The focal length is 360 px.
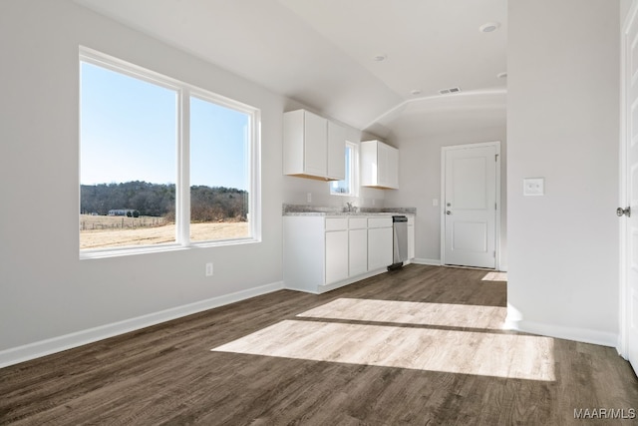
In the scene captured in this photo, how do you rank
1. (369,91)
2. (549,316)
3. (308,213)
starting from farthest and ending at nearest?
1. (369,91)
2. (308,213)
3. (549,316)

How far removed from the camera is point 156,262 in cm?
304

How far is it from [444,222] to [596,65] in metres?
3.96

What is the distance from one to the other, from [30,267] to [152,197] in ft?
3.46

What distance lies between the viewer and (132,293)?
2.84 metres

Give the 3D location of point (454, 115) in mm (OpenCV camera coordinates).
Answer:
(2210, -1599, 5918)

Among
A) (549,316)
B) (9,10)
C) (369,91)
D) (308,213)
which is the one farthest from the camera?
(369,91)

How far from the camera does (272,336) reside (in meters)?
2.68

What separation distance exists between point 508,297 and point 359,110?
3571mm

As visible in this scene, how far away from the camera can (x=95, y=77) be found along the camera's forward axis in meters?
2.73

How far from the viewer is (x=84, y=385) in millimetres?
1938

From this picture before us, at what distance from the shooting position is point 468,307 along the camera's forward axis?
3.50 metres

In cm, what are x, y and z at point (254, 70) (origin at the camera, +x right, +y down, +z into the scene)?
(-68, -151, 382)

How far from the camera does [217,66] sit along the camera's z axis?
141 inches

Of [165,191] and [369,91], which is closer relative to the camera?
[165,191]

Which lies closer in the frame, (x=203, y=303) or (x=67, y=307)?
(x=67, y=307)

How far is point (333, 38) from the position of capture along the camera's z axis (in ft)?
12.3

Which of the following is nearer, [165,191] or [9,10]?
[9,10]

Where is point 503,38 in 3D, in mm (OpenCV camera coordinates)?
(1896, -1788, 3707)

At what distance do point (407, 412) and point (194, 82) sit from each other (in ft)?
10.4

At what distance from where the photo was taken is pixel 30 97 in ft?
7.54

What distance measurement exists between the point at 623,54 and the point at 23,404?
3.97 metres

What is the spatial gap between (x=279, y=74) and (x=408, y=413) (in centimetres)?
353
